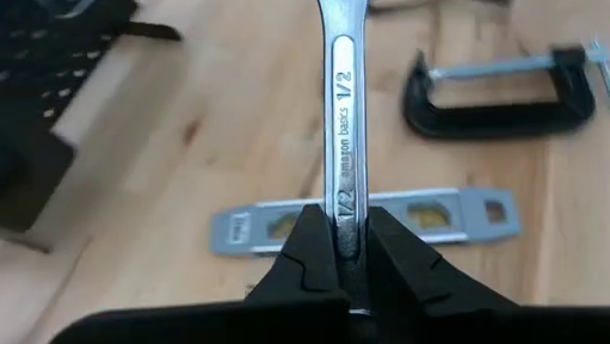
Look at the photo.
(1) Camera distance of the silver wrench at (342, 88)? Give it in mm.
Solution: The camera is 106 mm from the silver wrench at (342, 88).
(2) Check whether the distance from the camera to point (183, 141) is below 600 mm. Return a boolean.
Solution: true
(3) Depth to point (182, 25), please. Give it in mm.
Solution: Depth: 467 mm.
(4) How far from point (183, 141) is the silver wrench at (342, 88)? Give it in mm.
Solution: I get 301 mm.
